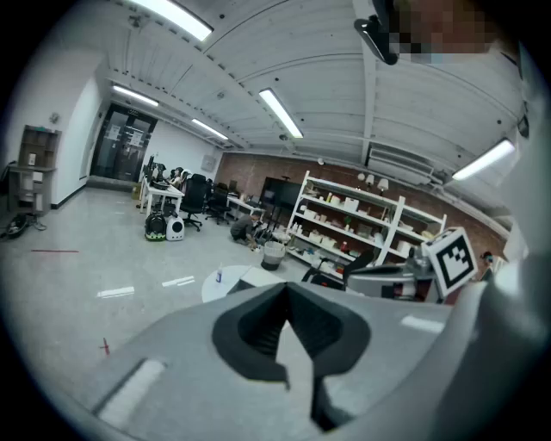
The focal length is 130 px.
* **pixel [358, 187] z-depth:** 2.46m
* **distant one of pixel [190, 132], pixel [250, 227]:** pixel [190, 132]
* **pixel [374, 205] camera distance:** 2.72m
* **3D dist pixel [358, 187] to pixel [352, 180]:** 0.71m
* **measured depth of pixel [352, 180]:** 3.05m
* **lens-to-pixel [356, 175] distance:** 3.01m
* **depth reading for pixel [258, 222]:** 3.40m
